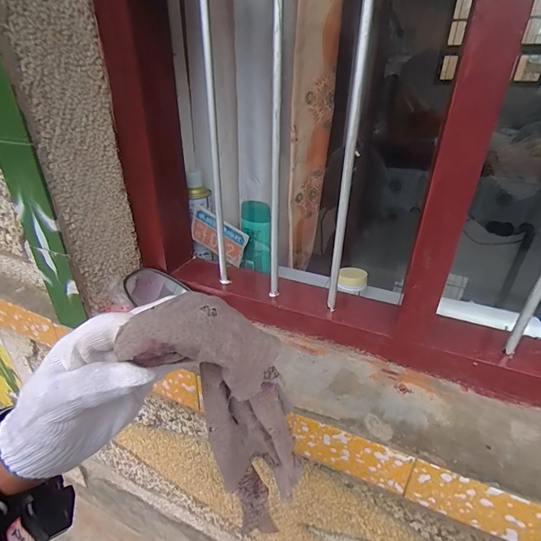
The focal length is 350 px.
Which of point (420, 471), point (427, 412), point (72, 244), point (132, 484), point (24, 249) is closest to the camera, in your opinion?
point (420, 471)

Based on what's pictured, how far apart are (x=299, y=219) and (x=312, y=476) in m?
0.508

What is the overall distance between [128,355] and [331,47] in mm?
626

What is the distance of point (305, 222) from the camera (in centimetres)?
82.2

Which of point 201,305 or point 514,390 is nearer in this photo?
point 201,305

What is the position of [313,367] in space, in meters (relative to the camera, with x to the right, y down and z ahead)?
(0.064, 0.143, 0.516)

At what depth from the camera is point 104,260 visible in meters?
0.577

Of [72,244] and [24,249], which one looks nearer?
[72,244]

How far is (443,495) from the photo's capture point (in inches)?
16.23

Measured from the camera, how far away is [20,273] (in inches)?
28.12

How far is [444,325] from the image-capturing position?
537 mm

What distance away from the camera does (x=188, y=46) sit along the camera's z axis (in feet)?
1.978

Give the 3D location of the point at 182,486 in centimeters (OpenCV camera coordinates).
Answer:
(-21.5, 52.8, 85.1)

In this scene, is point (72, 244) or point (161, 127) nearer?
point (72, 244)

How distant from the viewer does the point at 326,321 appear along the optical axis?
54.4 cm

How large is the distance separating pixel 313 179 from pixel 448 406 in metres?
0.494

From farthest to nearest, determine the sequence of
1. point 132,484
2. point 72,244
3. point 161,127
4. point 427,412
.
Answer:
point 132,484 > point 161,127 > point 72,244 > point 427,412

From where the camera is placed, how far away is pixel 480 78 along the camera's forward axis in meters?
0.329

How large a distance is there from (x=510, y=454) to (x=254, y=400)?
326 mm

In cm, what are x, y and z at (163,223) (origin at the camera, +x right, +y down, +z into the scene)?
(-20.0, -8.8, 65.0)

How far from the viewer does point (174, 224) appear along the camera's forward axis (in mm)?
662

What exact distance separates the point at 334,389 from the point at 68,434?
34.0 cm

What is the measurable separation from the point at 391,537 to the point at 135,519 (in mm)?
944
